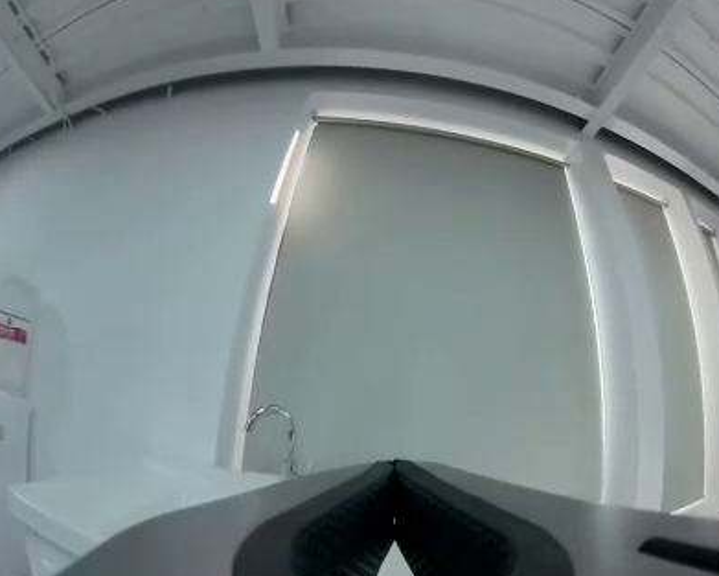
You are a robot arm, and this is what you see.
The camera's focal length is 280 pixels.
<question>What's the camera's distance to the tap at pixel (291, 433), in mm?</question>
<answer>Maybe 712 millimetres.</answer>
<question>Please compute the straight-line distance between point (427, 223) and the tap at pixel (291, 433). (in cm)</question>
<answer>Roughly 100 centimetres in a straight line.</answer>
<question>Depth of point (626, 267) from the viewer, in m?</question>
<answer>0.99 metres, roughly.</answer>
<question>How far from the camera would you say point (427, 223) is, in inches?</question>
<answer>Close to 48 inches.</answer>
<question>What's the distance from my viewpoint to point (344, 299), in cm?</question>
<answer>Point (344, 299) sits about 109 centimetres away.</answer>
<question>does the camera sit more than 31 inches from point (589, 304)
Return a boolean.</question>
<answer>true</answer>
